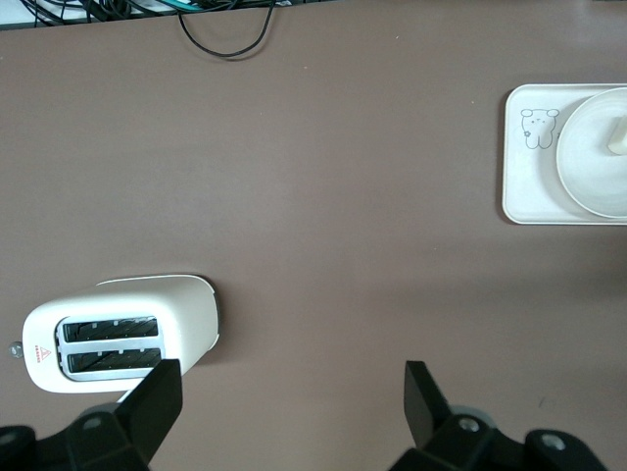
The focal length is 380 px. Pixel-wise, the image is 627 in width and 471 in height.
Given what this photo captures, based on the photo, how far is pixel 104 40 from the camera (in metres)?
0.64

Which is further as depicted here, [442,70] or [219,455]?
[219,455]

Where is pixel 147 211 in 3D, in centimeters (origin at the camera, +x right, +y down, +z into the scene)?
(-29.0, -4.8, 64.9)

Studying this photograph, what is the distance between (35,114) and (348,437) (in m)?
0.78

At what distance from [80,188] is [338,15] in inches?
20.65

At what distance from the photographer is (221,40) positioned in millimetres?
626

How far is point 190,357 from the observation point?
1.752ft

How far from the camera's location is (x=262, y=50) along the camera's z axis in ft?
2.05

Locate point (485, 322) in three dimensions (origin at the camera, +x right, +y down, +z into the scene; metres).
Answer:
(0.282, 0.138, 0.632)

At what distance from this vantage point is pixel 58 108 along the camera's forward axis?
64.5cm

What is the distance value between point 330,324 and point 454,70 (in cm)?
46.4

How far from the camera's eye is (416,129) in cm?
61.9

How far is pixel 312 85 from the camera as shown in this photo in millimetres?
623

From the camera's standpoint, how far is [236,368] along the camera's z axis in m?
0.66

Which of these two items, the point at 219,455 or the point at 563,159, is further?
the point at 219,455

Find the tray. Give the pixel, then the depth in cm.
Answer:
(530,183), 61.0 cm

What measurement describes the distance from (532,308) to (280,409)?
0.46 metres
